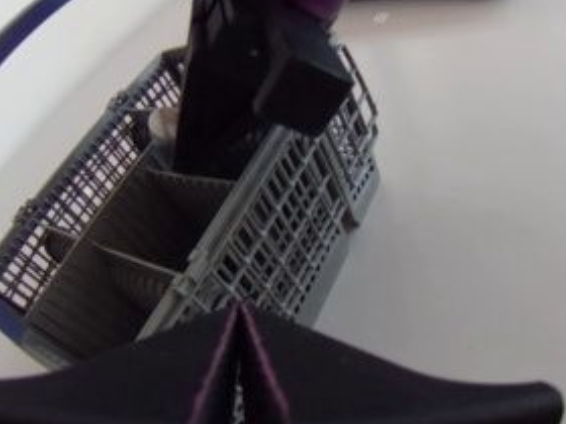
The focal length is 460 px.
distance camera the surface at <544, 136>
289 millimeters
What's the depth to the surface at <57, 320>?
203 millimeters
Is the gap between the camera and the surface at <300, 69> smaller than 80 millimeters?
No
Depth order question: does the surface at <447, 112> come after the surface at <237, 263> going away from the camera?
Yes
